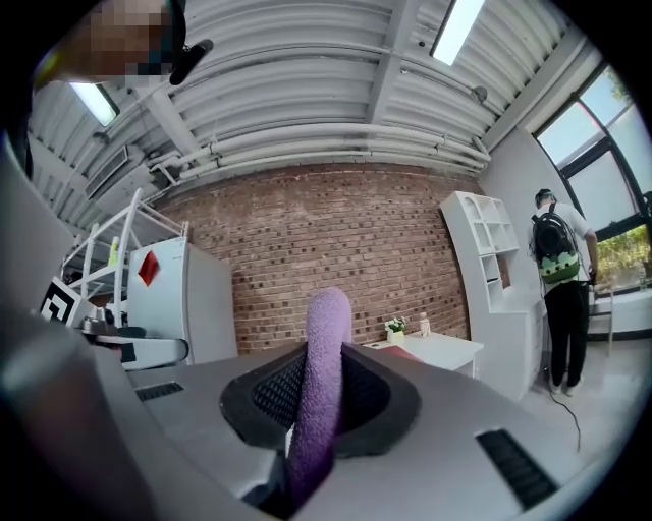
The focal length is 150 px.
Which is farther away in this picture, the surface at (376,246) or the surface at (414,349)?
The surface at (376,246)
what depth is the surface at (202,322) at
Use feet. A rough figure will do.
2 feet
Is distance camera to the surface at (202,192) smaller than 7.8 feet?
Yes
